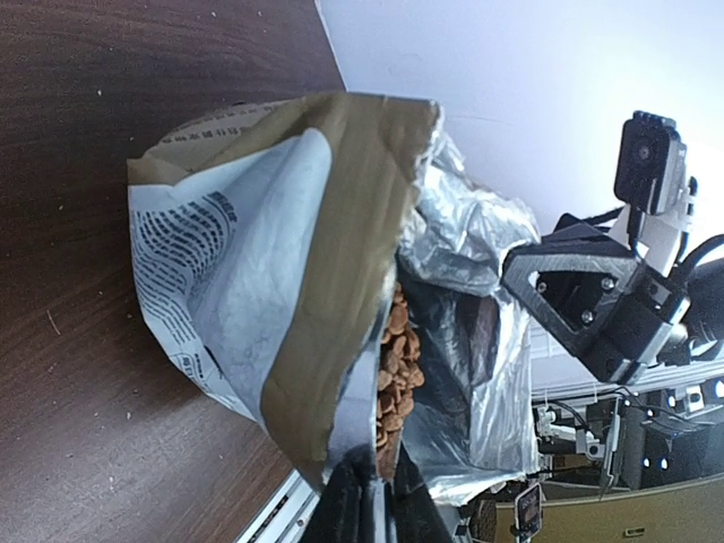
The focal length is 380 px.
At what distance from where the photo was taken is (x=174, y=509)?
9.53 inches

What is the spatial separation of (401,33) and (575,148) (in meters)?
0.41

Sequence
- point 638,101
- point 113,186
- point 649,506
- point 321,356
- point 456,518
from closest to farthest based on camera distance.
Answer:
1. point 321,356
2. point 113,186
3. point 638,101
4. point 456,518
5. point 649,506

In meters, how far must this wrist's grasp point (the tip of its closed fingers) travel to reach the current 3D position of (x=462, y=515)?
0.86

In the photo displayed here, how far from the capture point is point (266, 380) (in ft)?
0.34

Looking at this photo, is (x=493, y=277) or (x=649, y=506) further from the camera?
(x=649, y=506)

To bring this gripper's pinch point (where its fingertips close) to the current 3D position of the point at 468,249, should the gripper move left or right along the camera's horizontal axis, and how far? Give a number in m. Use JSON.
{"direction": "right", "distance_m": 0.041}

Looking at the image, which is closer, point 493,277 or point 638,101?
point 493,277

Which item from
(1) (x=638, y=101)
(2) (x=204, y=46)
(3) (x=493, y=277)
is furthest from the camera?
(1) (x=638, y=101)

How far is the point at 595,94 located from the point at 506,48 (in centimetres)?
18.7

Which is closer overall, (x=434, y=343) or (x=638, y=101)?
(x=434, y=343)

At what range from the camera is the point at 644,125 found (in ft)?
0.51

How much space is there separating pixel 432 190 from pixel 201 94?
13.21 inches

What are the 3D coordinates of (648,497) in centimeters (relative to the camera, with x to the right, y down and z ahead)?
(213.3, 165.3, 208.6)

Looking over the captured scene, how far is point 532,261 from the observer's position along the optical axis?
0.536ft

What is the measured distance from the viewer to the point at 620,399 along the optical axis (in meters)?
0.68

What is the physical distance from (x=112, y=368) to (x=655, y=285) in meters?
0.35

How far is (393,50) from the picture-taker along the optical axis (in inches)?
26.43

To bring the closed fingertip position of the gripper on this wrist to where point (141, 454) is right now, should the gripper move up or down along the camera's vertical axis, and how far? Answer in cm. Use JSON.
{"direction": "down", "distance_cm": 7.7}

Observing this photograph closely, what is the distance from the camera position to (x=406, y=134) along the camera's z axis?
0.09 metres

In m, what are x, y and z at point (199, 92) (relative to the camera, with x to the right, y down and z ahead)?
(-0.187, -0.206, 0.349)

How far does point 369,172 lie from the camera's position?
9.2 centimetres

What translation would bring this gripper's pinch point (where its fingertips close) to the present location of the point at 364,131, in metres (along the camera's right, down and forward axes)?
(-0.003, -0.092, 0.001)

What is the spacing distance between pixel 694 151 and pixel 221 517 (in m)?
0.90

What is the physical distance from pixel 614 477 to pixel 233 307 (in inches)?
31.68

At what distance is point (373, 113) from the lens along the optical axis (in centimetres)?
9.4

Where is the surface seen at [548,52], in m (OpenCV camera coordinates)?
(0.324, -0.425, 0.565)
